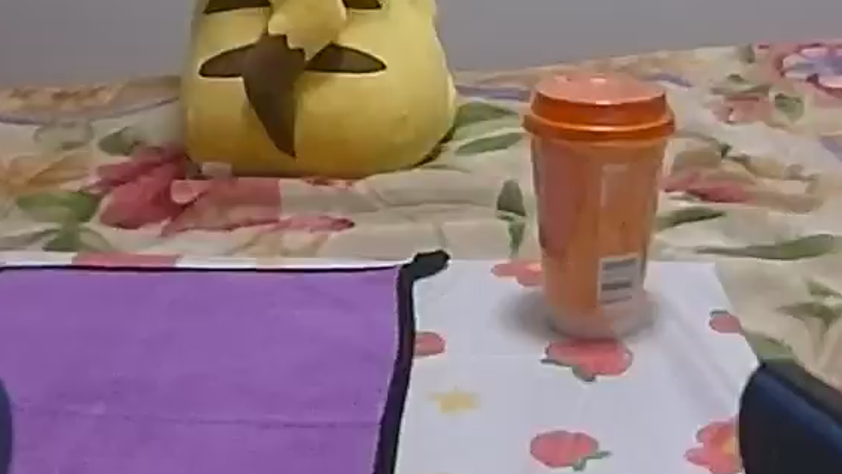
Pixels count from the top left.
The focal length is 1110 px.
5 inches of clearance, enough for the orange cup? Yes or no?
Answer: yes
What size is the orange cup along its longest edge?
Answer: I make the orange cup about 5.6 inches.
